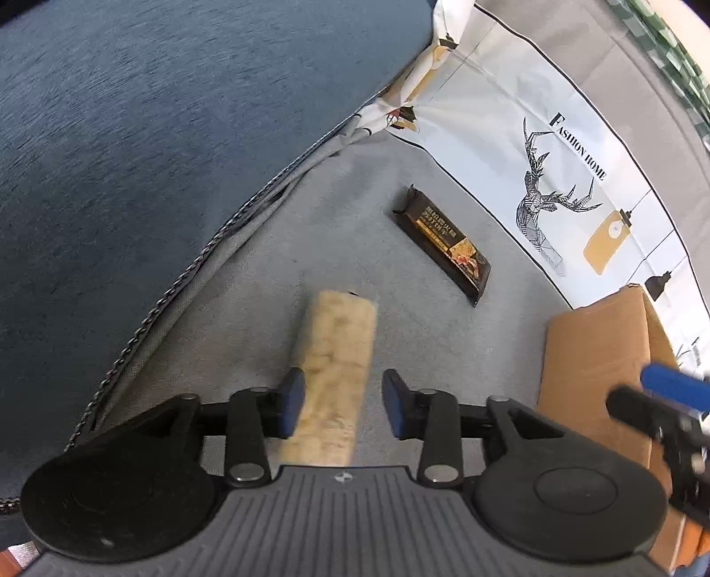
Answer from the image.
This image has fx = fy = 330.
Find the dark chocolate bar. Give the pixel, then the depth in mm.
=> [444, 239], 285 millimeters
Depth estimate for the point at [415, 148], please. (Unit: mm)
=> 353 millimeters
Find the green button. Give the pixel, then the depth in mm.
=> not visible
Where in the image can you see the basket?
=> no basket in this image
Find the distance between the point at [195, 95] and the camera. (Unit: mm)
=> 82 millimeters
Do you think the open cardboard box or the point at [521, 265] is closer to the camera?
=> the open cardboard box
